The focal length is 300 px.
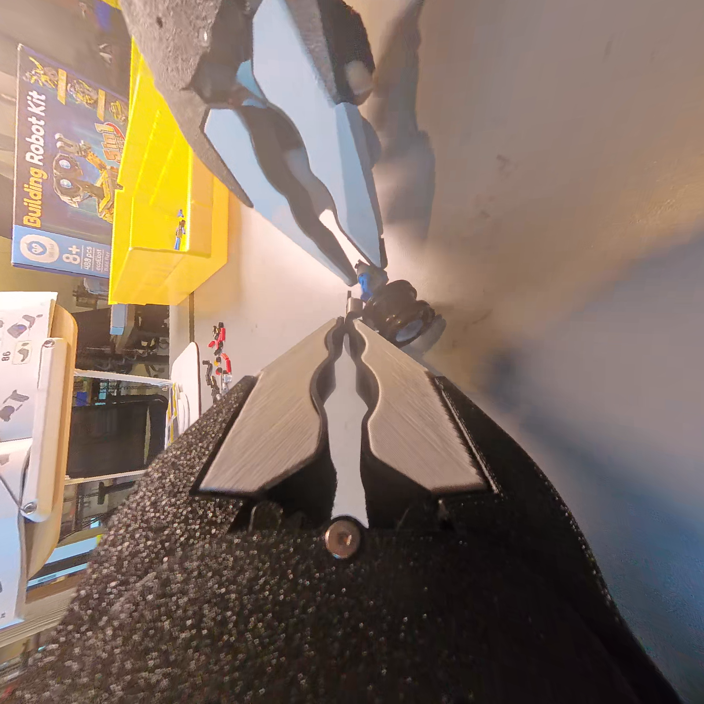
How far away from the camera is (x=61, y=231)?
1.641ft

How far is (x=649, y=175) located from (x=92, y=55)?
2.782 ft

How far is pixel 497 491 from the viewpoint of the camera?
0.064 meters

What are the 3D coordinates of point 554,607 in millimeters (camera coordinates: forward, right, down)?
(45, 31, 38)

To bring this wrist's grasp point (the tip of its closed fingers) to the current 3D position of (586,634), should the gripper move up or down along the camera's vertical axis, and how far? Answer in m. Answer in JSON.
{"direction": "down", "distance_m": 0.054}

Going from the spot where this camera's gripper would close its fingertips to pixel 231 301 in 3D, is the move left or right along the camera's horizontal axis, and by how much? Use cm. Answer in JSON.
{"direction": "left", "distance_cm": 15.0}

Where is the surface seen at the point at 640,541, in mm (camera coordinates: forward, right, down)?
(95, 93, 61)

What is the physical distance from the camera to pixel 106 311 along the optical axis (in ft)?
6.326

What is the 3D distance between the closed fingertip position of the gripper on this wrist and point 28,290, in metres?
4.076

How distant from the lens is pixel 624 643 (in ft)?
0.144

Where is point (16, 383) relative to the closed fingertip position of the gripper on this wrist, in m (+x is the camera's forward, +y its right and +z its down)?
(0.199, -0.399, 0.052)

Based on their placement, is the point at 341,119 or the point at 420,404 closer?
the point at 420,404

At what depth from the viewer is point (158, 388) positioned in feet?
12.279

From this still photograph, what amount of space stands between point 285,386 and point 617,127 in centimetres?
14.7

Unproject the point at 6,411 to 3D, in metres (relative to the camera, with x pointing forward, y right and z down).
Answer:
(0.340, -0.397, 0.069)

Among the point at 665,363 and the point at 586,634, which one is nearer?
the point at 586,634

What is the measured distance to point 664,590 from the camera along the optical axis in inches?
3.58

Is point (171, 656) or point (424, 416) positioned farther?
point (424, 416)

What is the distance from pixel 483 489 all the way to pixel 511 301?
0.092 m

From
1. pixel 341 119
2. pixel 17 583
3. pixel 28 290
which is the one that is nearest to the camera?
pixel 341 119

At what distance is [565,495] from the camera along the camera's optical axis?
0.111 meters

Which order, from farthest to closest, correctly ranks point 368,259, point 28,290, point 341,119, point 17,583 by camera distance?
point 28,290, point 17,583, point 368,259, point 341,119

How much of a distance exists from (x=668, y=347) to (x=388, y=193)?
15.4 centimetres

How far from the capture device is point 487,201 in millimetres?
138

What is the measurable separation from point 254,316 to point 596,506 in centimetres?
30.2

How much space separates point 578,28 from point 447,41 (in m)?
0.069

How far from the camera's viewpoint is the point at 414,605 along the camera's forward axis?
1.75 inches
